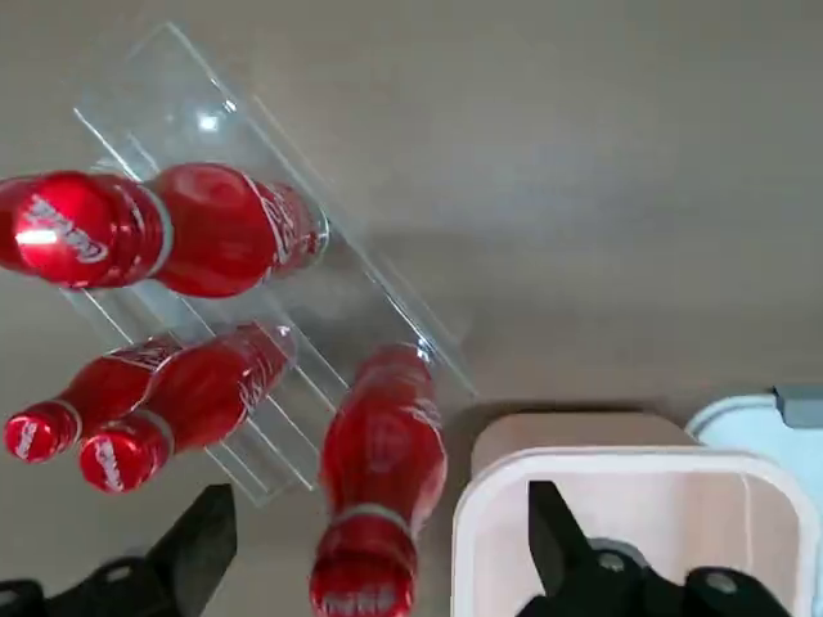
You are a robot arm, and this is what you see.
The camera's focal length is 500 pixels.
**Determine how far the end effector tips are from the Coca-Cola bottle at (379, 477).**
0.3 cm

